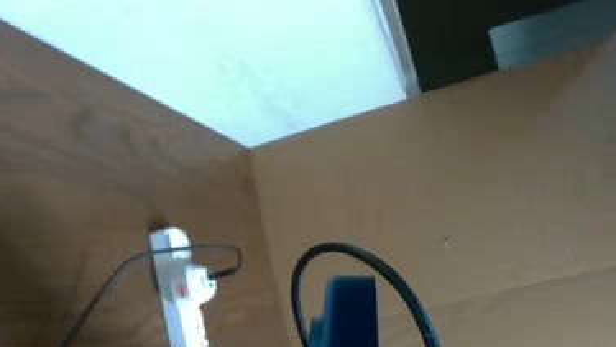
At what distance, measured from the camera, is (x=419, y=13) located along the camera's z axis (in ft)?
2.980

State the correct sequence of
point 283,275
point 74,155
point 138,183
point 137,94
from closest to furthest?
point 74,155, point 138,183, point 137,94, point 283,275

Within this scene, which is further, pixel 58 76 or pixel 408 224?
pixel 408 224

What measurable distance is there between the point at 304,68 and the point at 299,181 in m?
0.322

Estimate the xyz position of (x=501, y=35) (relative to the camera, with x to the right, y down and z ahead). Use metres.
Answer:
(0.370, -0.261, 1.012)

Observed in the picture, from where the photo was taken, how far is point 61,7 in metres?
0.579

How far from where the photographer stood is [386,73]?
0.919 m

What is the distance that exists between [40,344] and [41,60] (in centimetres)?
31.1

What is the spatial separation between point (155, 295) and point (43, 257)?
0.610ft

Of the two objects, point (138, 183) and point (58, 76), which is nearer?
point (58, 76)

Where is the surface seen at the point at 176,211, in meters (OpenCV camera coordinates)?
(-0.193, 0.057, 0.806)

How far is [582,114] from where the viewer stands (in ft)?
3.091

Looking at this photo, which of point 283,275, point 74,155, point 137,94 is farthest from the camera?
point 283,275

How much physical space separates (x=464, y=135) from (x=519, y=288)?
11.89 inches

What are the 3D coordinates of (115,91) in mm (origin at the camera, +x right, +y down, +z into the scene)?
(-256, -109, 746)

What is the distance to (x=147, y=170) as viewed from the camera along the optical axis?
0.765m

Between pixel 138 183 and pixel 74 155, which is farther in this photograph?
pixel 138 183

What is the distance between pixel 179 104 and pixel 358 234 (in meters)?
0.416

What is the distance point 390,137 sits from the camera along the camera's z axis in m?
1.051

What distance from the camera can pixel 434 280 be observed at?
3.224ft

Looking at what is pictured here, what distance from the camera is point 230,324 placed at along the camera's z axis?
2.855 feet

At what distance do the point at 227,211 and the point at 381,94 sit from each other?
0.358m

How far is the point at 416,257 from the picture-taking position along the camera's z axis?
3.282 ft
